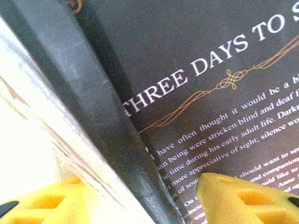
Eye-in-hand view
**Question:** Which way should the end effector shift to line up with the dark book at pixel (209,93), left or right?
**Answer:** right

